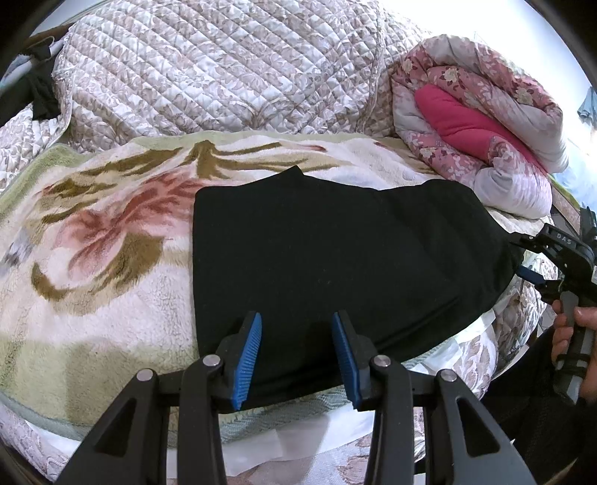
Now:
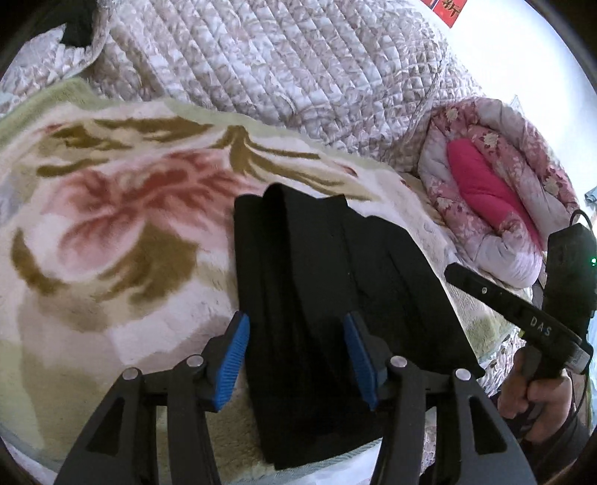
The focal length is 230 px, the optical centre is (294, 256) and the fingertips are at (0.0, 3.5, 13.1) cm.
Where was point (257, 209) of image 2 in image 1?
[210, 198]
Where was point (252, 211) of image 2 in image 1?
[204, 201]
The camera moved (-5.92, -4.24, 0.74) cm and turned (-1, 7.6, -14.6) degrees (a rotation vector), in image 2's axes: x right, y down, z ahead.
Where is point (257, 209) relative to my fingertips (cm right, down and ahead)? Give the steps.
Match in image 1: (210, 198)
Lens distortion: too large to triangulate
Depth ≈ 17.9 cm
Right of the camera ≈ -3.0 cm
Down from the camera ≈ -3.8 cm
Offset = (right, down, depth) − fingertips = (-3.0, -3.8, 17.9) − (0.0, 3.5, 13.1) = (-3.0, -7.3, 4.8) cm
Between the fingers? no
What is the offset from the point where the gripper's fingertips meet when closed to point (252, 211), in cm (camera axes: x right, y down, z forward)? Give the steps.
Match in image 1: (204, 201)
Lens distortion: too large to triangulate
Depth ≈ 17.7 cm
Right of the camera ≈ -3.4 cm
Down from the camera ≈ -3.5 cm
Offset = (right, down, depth) − fingertips = (-3.4, -3.5, 17.7) − (0.0, 3.5, 13.1) = (-3.4, -7.0, 4.6) cm
Between the fingers? no
